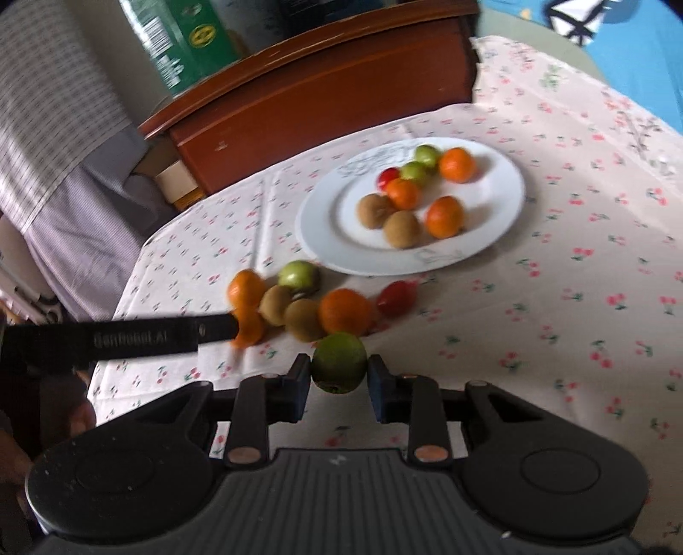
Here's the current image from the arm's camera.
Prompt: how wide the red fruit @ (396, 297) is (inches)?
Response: approximately 1.1 inches

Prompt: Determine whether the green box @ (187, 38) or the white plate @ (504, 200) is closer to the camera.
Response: the white plate

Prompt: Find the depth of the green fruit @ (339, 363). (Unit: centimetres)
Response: approximately 13.5 centimetres

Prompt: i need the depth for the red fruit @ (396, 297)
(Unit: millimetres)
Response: approximately 197 millimetres

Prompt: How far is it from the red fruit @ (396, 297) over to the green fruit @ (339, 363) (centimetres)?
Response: approximately 7.7 centimetres

